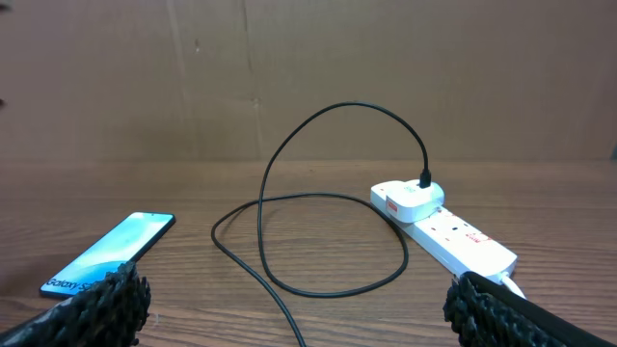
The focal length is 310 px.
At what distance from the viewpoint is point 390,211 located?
15.67 inches

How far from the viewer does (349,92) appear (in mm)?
574

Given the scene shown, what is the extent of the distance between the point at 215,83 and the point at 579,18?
0.612 metres

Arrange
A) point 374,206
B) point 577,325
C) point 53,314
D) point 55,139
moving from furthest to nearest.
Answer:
point 55,139 → point 374,206 → point 577,325 → point 53,314

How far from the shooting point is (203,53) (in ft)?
1.895

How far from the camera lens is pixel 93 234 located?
442 millimetres

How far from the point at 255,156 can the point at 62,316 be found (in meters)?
0.597

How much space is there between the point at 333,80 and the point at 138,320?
1.746 ft

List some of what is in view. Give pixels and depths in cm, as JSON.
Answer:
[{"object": "plug", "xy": [410, 198], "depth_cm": 38.0}]

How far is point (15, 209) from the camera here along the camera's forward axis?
523mm

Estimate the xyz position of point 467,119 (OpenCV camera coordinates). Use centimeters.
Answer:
(29.4, -9.7, 56.8)

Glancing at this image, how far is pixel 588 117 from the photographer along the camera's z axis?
1.771 ft

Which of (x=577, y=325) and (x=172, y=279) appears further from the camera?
(x=172, y=279)

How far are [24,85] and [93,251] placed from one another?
1.636 feet

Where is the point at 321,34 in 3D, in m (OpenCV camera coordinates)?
(0.027, -0.238, 0.538)

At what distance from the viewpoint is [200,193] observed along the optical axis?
0.537 meters

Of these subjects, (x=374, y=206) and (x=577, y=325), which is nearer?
(x=577, y=325)

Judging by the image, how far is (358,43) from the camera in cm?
53.7
